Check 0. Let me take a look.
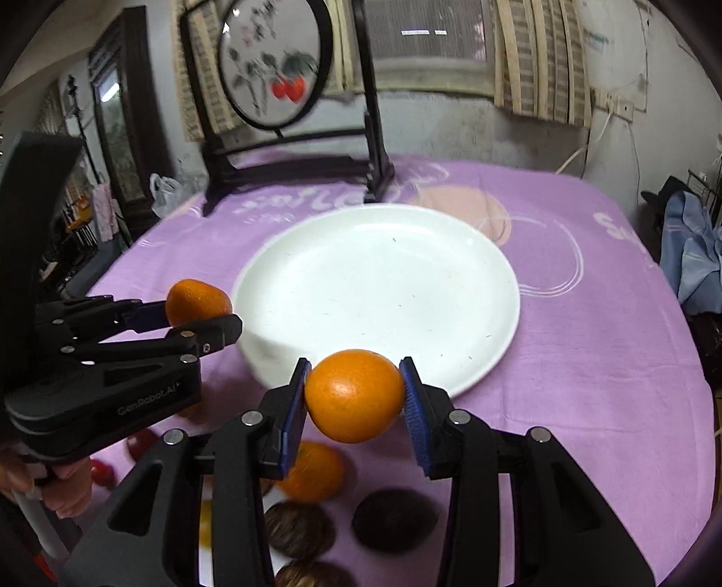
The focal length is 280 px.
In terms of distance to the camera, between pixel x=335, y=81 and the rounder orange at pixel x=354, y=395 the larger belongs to pixel x=335, y=81.
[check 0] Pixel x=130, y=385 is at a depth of 6.2 centimeters.
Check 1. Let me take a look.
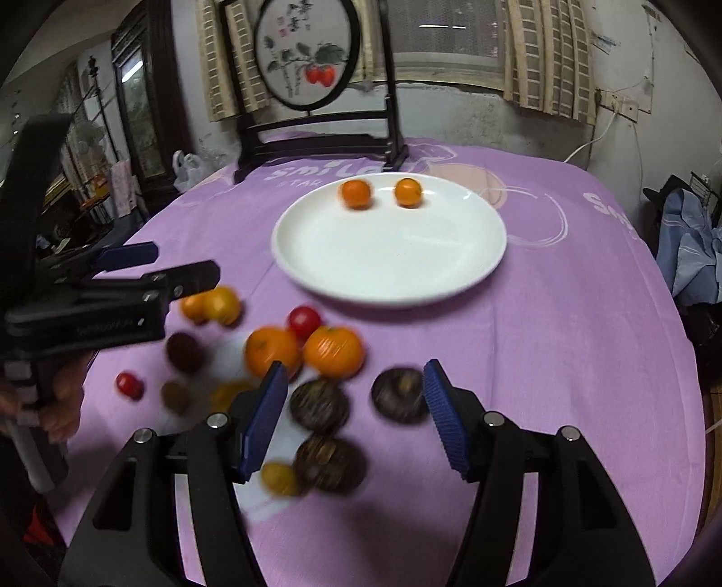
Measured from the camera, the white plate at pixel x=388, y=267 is 27.4 centimeters away.
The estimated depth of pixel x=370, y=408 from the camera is 18.2 centimeters.
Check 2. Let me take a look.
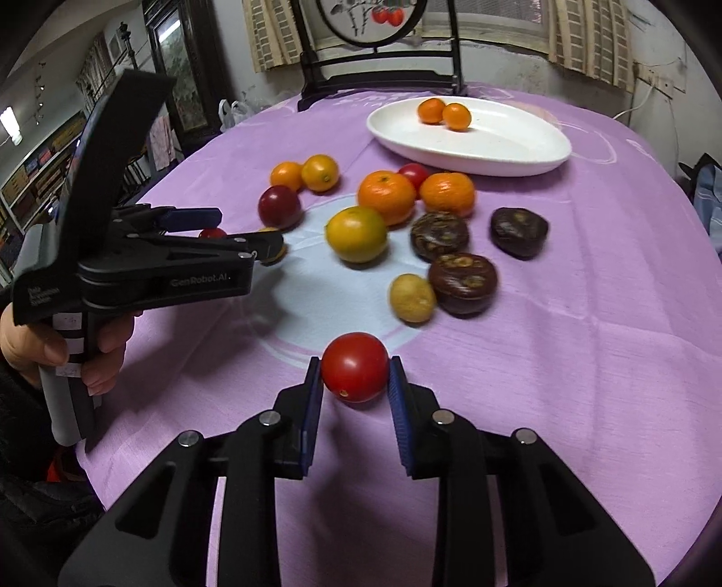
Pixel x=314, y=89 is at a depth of 52.2 centimeters.
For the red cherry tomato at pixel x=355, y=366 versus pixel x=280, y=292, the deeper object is pixel x=280, y=292.
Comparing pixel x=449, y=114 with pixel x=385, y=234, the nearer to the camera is pixel x=385, y=234.
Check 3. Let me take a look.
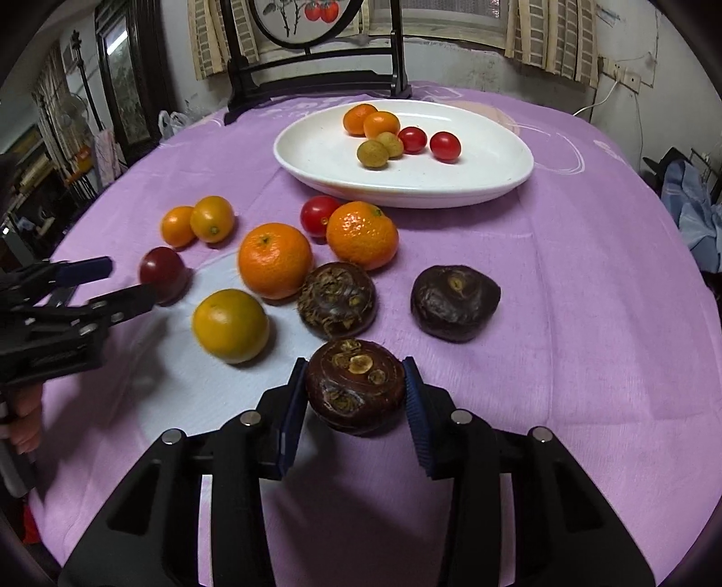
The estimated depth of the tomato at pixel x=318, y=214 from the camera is 17.1 centimeters.
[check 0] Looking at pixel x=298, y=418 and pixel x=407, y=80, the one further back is pixel x=407, y=80.
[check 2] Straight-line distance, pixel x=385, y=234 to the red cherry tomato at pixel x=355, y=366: 9.8 centimeters.
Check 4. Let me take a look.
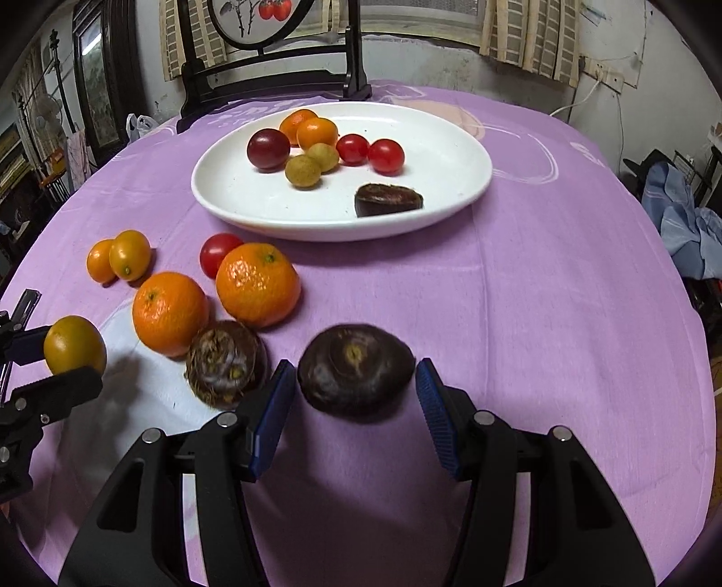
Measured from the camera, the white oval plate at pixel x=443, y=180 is 20.7 centimeters away.
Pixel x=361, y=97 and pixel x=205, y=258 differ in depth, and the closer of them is pixel x=205, y=258.
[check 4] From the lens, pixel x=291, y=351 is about 13.0 centimeters away.
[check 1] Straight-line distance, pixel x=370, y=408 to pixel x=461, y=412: 11.1 centimeters.
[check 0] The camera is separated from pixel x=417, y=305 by 24.1 centimeters.
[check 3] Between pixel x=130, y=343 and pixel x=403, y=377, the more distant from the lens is pixel x=130, y=343.
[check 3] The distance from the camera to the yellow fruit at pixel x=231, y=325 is 11.7 centimeters.
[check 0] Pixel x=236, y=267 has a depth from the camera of 32.2 centimeters.
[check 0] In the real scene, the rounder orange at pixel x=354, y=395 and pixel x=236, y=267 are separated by 28.7 centimeters, point to point.
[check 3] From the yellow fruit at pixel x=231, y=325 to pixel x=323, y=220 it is 8.8 centimeters.
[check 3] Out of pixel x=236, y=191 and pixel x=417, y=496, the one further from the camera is pixel x=236, y=191.
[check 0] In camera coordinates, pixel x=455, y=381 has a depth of 16.3 centimeters.
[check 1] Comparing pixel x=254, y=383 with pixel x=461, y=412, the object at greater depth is pixel x=254, y=383.
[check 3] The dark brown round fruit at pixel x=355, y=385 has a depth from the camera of 10.0 centimeters.
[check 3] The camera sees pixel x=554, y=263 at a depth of 15.7 centimeters.
